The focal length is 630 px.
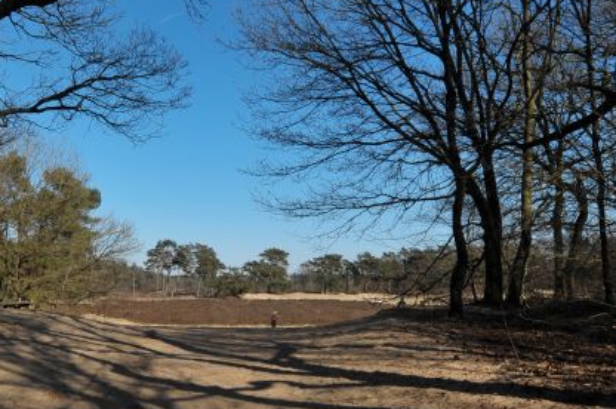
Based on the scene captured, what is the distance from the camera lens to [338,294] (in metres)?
60.1

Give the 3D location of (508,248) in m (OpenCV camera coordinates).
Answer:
(4.49, 1.02, 14.72)

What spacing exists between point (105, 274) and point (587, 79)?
2353 centimetres

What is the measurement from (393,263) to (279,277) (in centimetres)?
2408

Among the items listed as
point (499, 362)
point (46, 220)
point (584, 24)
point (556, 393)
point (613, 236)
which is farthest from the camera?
point (46, 220)

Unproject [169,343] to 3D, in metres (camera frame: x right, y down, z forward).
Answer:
(-2.13, 2.13, 9.42)

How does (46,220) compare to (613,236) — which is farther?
(46,220)

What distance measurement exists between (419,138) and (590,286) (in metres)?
8.23

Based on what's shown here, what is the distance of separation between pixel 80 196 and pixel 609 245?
2117cm

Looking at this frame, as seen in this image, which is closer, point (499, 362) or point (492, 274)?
point (499, 362)

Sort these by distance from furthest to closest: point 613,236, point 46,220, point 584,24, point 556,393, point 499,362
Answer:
1. point 46,220
2. point 613,236
3. point 584,24
4. point 499,362
5. point 556,393

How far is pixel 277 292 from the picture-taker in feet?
206

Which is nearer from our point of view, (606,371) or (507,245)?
(606,371)

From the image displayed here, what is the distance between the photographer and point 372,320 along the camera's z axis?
13.1 metres

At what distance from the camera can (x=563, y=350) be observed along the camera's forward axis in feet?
26.3

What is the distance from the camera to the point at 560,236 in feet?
60.9

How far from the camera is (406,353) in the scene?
7767mm

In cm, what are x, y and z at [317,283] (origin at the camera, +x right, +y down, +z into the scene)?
(92, 907, 7132)

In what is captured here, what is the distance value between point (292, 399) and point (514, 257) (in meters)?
9.99

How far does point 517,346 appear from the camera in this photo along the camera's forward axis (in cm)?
851

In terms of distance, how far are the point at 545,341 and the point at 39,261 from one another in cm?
2085

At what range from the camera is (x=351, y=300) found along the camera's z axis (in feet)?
156

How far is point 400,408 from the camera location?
531 cm
